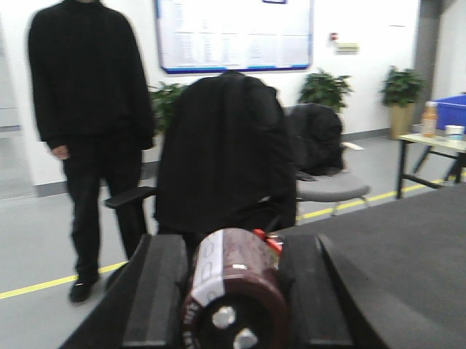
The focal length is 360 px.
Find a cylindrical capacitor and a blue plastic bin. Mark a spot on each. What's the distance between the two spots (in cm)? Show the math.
Cylindrical capacitor: at (235, 309), depth ≈ 8.6 cm
Blue plastic bin: at (450, 107), depth ≈ 186.1 cm
Difference in the image plane ≈ 116.0 cm
Depth difference = 186.1 − 8.6 = 177.5 cm
Straight-line distance = √(difference in the image plane² + depth difference²) = √(116.0² + 177.5²) = 212.0 cm
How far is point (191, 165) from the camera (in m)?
1.126
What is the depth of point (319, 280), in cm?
8.8
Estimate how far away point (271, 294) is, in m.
0.086
